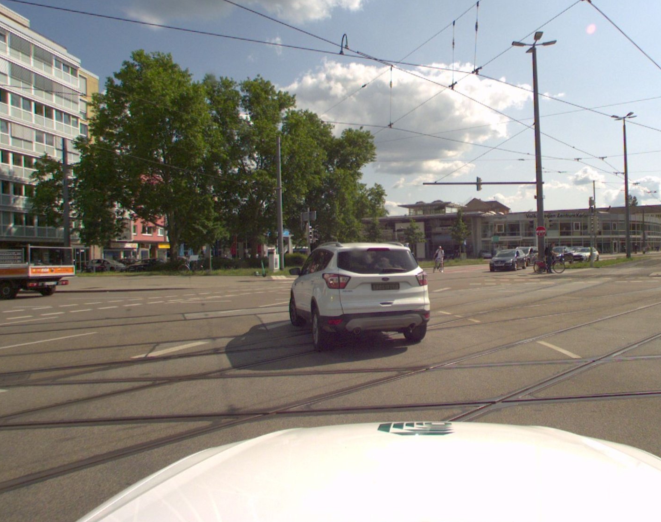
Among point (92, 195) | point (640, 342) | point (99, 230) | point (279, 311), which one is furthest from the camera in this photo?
point (92, 195)

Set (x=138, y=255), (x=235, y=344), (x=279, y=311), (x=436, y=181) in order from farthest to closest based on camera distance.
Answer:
(x=138, y=255)
(x=436, y=181)
(x=279, y=311)
(x=235, y=344)

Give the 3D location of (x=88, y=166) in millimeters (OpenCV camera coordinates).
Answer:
(-20129, -8105, 43063)

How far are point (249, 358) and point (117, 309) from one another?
9070 mm

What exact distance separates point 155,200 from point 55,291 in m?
21.5

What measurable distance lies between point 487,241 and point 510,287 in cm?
6243

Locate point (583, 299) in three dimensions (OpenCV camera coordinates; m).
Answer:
(7.23, 1.08, 11.83)

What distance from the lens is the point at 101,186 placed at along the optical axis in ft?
141

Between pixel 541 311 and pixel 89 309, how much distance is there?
42.2 ft

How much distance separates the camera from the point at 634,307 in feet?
32.1

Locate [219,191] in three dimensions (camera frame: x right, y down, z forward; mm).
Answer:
(-10192, -6735, 46097)

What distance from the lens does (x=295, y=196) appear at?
49.6 m

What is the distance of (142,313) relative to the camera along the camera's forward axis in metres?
13.5

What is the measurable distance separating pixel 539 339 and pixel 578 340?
59cm

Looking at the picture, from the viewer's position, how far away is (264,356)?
700 cm

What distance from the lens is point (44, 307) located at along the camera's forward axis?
53.0ft

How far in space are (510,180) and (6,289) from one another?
2497 centimetres

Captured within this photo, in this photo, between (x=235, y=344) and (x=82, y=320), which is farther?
(x=82, y=320)

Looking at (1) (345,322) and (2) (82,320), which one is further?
(2) (82,320)

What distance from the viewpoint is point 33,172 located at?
49000 mm

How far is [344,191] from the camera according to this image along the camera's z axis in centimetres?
5150

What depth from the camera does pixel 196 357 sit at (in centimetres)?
721

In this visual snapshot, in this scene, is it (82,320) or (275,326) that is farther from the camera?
(82,320)
